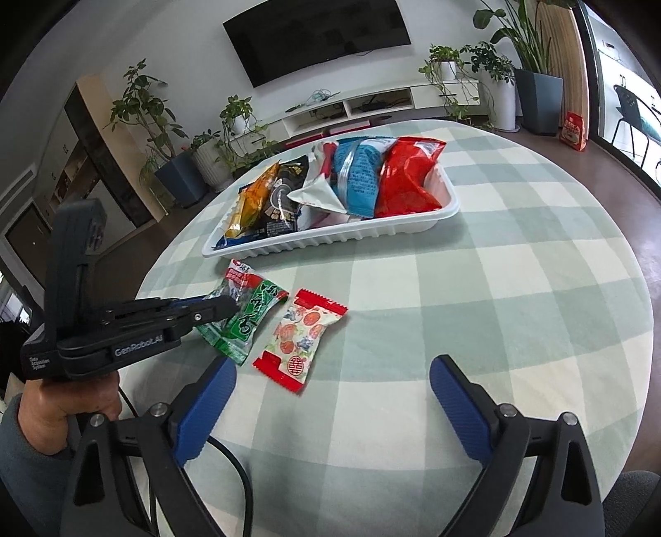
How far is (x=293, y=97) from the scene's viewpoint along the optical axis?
1.72 meters

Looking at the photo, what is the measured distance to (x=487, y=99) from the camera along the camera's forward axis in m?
1.23

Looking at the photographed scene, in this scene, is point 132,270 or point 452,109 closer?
point 452,109

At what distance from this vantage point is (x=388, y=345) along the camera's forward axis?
15.9cm

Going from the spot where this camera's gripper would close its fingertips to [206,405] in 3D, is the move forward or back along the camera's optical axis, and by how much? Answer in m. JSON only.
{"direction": "back", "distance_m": 0.050}

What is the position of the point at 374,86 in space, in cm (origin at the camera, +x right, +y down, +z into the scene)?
(34.9, -161.7, 154.5)

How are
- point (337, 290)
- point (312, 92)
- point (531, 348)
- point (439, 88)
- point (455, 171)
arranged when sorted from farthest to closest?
point (312, 92) → point (439, 88) → point (455, 171) → point (337, 290) → point (531, 348)

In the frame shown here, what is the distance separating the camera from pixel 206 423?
76 mm

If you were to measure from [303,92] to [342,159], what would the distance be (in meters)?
2.13

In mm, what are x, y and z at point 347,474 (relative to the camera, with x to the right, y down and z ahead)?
(9, 104, 111)

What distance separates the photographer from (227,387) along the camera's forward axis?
10.1 cm

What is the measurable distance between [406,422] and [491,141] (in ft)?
1.38

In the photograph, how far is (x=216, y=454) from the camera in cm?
13.3

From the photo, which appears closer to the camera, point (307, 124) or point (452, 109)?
point (452, 109)

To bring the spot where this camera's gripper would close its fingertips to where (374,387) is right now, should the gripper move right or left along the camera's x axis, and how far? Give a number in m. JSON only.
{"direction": "right", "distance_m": 0.025}

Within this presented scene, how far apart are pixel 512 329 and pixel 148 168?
3206mm

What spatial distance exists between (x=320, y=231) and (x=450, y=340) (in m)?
0.14

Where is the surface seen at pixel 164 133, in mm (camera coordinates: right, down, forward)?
(-1652, -1518, 1749)

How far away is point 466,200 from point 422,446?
0.23 m

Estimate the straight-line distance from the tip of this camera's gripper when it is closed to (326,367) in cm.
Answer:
3.5

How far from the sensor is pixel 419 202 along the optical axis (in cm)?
21.7

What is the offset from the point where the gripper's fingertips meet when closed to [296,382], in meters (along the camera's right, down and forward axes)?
(-0.025, 0.027, 0.028)

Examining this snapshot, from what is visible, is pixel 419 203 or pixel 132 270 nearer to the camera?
pixel 419 203

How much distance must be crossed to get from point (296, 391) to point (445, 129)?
47.5cm

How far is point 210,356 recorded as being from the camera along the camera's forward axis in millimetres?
198

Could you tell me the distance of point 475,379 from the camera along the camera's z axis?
0.406 ft

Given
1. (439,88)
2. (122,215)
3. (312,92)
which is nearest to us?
(439,88)
